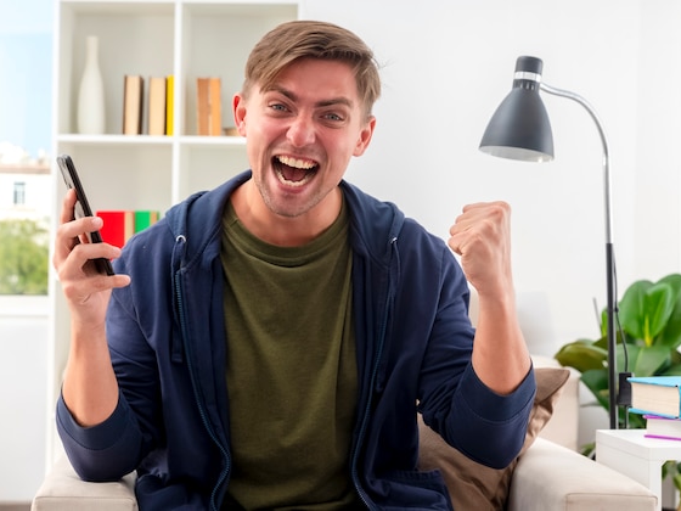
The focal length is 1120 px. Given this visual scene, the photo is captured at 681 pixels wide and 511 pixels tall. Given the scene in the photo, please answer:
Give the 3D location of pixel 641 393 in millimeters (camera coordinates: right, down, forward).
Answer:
(580, 266, 2156)

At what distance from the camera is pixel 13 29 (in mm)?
4403

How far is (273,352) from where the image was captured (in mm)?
1904

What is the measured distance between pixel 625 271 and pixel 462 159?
675 mm

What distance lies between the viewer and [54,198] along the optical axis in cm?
375

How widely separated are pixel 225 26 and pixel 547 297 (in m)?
1.51

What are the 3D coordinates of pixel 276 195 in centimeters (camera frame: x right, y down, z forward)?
(-11, -10, 191)

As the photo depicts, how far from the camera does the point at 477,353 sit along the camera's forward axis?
1805mm

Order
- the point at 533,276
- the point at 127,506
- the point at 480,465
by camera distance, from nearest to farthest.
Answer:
1. the point at 127,506
2. the point at 480,465
3. the point at 533,276

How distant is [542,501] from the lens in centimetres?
193

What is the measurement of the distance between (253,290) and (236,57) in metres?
2.27

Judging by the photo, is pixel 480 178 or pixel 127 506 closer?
pixel 127 506

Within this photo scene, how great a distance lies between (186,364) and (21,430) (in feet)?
7.93

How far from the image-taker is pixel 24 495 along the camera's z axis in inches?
158

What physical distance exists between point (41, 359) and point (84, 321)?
2547 millimetres

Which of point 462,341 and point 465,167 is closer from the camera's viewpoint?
point 462,341

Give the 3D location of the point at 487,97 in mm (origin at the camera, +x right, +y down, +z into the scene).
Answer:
(508, -546, 3876)

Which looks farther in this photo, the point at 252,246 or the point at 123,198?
the point at 123,198

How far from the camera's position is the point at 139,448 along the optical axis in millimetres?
1832

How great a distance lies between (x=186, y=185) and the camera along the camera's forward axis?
12.9ft

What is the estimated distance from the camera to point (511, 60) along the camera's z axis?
12.7 feet

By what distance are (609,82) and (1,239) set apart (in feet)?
7.81

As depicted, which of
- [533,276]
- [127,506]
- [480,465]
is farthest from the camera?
[533,276]
